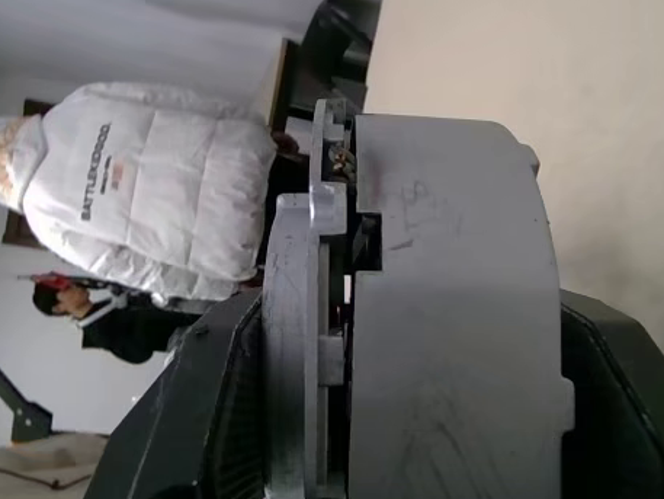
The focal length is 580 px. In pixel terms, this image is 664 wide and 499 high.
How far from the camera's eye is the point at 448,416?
0.226 feet

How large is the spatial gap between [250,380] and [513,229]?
0.133 feet

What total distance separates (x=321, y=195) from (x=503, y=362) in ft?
0.10

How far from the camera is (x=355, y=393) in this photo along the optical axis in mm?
68

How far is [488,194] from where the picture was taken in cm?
8.2

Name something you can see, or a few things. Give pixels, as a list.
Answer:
- white padded jacket [135, 205]

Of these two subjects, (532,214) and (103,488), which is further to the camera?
(532,214)

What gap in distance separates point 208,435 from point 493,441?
3.3 cm

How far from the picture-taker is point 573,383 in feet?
0.25

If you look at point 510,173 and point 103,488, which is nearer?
point 103,488

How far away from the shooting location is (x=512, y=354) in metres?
0.07

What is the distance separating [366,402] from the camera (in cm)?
6.8

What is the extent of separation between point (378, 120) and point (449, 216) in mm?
22

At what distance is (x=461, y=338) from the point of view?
0.07m

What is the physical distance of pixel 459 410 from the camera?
0.07m

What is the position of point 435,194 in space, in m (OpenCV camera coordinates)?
(0.015, -0.008, 0.082)

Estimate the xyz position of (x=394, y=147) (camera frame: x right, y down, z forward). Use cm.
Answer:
(0.9, -1.5, 8.7)
